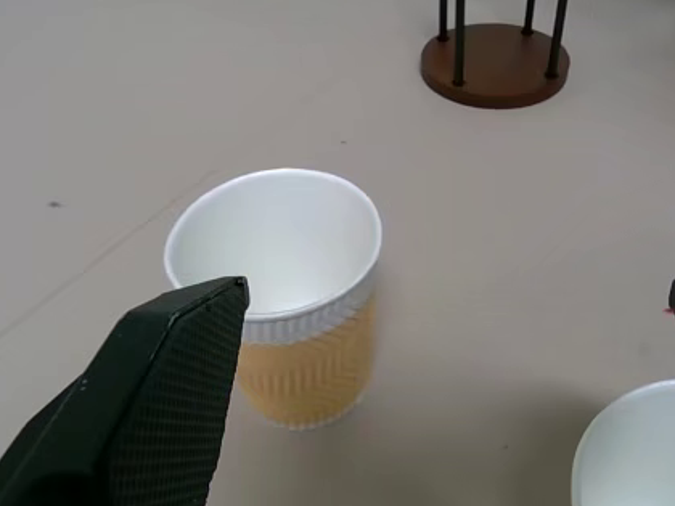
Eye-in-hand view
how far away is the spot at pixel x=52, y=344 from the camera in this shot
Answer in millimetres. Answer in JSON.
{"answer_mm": 312}
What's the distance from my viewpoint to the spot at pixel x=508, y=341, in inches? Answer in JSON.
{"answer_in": 11.0}
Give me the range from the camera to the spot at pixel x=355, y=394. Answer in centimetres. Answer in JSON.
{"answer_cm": 26.2}
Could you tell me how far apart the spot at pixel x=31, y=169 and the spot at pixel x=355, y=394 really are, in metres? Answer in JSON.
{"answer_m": 0.278}
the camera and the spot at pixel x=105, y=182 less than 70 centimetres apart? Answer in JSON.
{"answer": true}
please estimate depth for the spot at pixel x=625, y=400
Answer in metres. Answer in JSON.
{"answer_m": 0.156}
